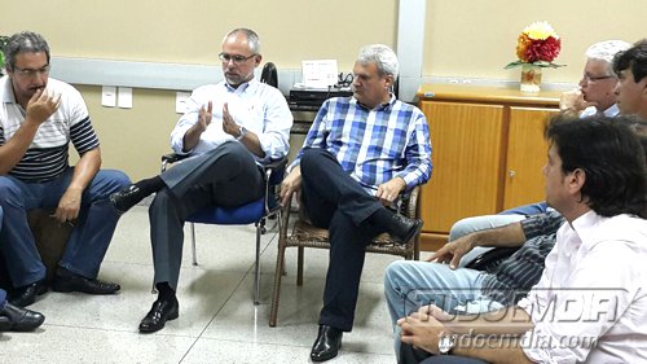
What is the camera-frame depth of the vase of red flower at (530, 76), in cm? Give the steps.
Edge pixels: (530, 64), (530, 92)
True size parallel to the image plane ~ 16.4 cm
Apparent size = 92 - 64 = 28 px
Focal length ~ 750 px
Distance = focal length * true size / apparent size = 750 * 16.4 / 28 = 439.3 cm
